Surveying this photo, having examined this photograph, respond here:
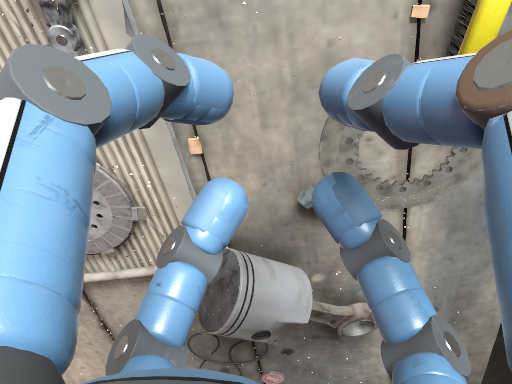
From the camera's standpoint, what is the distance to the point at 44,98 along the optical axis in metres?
0.08

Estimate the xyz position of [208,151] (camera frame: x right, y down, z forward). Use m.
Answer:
(-0.032, -0.027, 0.296)

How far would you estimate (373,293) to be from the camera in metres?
0.16

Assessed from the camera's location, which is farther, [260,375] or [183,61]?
[260,375]

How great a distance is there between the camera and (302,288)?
1.096 feet

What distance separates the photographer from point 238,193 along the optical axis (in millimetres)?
178

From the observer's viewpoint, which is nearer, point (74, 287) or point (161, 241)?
point (74, 287)

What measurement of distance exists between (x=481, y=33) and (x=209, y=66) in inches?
5.94

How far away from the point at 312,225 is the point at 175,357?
198 mm

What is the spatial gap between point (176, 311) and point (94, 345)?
0.35 metres

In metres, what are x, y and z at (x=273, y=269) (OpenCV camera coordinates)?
(0.013, 0.058, 0.329)

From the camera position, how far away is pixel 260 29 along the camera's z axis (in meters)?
0.24

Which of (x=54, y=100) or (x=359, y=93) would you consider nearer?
(x=54, y=100)

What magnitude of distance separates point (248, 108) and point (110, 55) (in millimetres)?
167

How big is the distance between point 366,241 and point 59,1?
0.19 metres

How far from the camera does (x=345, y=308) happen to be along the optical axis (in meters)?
0.38

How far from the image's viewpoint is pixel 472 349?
44.5 centimetres

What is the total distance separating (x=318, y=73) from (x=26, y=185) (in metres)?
0.21

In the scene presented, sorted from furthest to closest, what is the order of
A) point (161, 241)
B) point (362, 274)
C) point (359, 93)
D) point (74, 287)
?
1. point (161, 241)
2. point (362, 274)
3. point (359, 93)
4. point (74, 287)

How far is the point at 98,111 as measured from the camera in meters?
0.09

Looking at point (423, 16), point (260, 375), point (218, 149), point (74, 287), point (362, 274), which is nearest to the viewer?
point (74, 287)

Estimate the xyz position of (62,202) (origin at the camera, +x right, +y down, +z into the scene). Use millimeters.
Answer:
(-32, 2, 72)

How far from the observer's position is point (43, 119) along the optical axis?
0.08m
